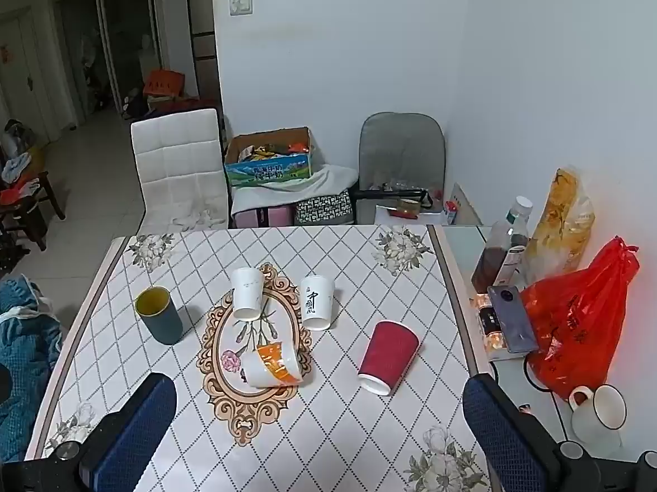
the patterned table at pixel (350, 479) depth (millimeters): 484
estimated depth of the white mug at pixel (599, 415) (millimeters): 440
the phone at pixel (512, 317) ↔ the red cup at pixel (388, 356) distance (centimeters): 28.8
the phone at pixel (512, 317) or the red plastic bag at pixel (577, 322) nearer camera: red plastic bag
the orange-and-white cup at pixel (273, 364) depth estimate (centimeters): 55.5
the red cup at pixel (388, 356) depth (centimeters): 56.7
